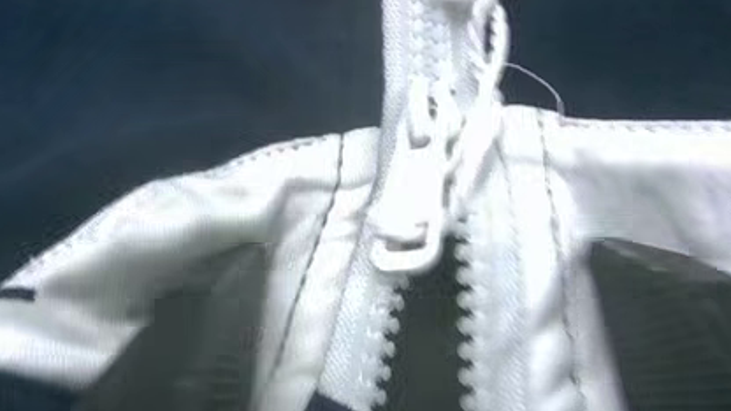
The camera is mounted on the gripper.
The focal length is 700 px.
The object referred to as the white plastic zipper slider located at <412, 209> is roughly 1.2 inches long.
